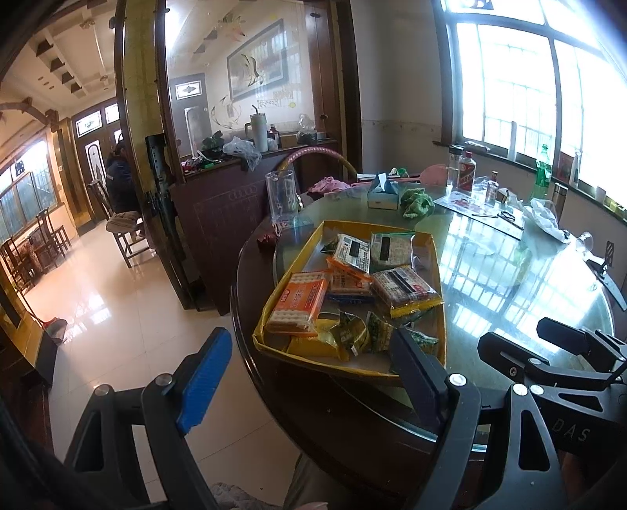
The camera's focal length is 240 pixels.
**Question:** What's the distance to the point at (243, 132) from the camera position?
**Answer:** 1.35 m

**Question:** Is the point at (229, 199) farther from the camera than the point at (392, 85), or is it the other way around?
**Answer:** the point at (392, 85)

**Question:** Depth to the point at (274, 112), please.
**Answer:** 1.42 m

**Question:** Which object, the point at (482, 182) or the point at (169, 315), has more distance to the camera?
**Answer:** the point at (169, 315)

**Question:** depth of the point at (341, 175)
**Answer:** 1.83 m

